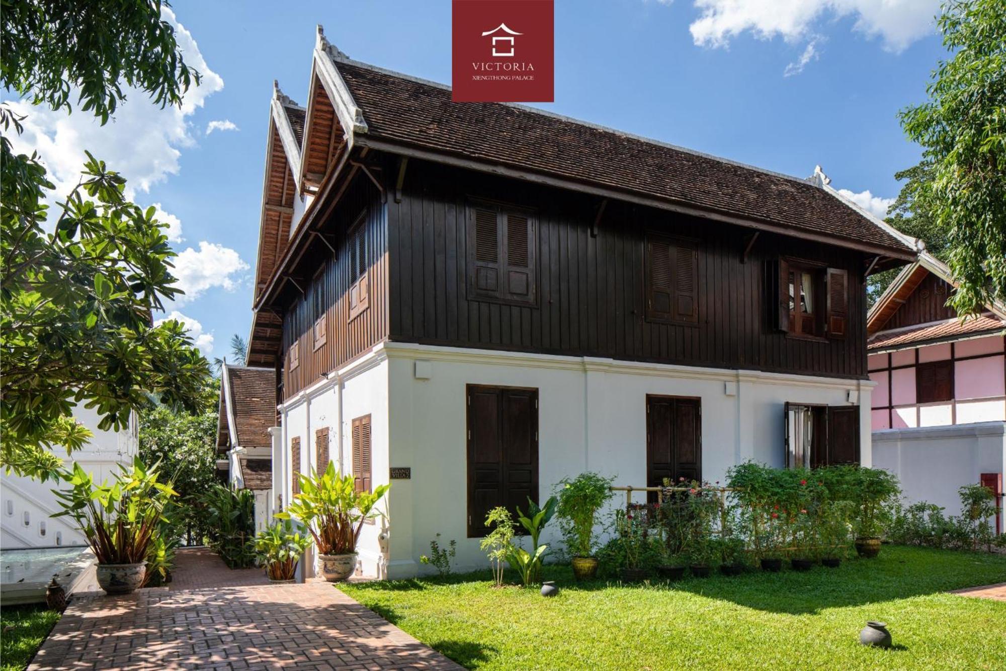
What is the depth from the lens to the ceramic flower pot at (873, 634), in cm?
707.0
